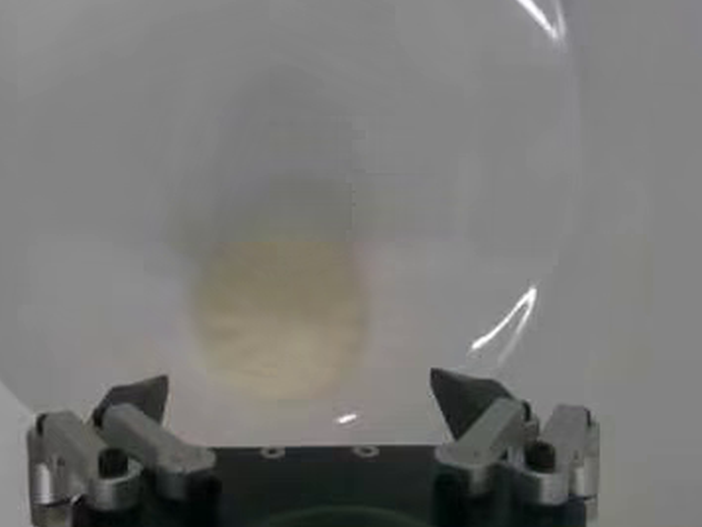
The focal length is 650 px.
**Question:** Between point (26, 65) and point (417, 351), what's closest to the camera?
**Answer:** Point (26, 65).

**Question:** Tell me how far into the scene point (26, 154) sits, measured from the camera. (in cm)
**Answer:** About 25 centimetres.

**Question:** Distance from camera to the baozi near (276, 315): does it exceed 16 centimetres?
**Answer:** Yes.

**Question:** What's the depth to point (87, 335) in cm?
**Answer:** About 28 centimetres.

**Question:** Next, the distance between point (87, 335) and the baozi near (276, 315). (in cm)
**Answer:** About 9 centimetres.

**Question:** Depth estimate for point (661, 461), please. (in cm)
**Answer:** About 44 centimetres.

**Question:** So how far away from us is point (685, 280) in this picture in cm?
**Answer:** About 43 centimetres.

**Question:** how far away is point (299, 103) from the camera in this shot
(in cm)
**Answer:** About 30 centimetres.

